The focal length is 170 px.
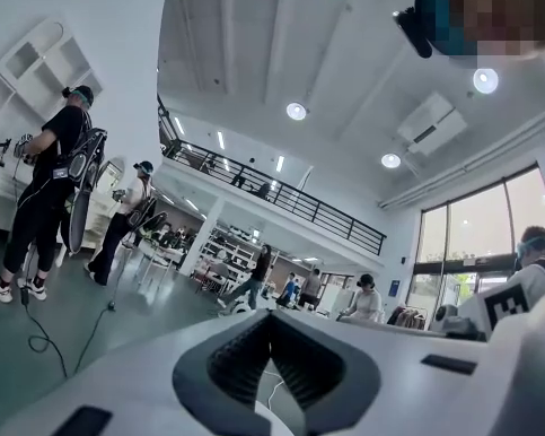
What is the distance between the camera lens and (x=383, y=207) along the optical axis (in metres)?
5.855

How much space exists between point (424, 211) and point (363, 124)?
3453 millimetres

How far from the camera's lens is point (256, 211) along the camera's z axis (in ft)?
16.202

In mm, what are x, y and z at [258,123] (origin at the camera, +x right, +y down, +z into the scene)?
(-504, -3612, 6024)

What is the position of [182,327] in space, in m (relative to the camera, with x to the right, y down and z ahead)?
(-1.138, 1.374, 1.756)

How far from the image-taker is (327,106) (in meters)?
4.898

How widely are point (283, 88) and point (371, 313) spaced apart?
22.032 feet

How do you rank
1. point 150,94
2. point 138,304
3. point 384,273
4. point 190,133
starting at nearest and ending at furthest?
point 138,304, point 150,94, point 384,273, point 190,133

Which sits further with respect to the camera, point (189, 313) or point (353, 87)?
point (353, 87)

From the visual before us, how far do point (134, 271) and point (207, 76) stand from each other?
7.156m

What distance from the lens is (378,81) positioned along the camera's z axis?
3.414 m

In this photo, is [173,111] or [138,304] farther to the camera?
[173,111]

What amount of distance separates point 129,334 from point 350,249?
5.323 meters

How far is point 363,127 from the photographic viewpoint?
4845mm

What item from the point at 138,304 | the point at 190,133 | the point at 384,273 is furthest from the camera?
the point at 190,133

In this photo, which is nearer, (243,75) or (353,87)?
(353,87)

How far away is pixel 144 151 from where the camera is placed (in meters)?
2.400

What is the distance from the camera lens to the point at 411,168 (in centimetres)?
435.1

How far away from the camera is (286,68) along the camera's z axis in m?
4.391

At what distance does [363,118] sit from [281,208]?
3.918 metres

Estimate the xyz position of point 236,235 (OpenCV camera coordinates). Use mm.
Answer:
(-1046, 506, 4822)

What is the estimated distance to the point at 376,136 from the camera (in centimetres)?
487.3

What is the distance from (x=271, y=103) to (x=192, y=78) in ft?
11.685
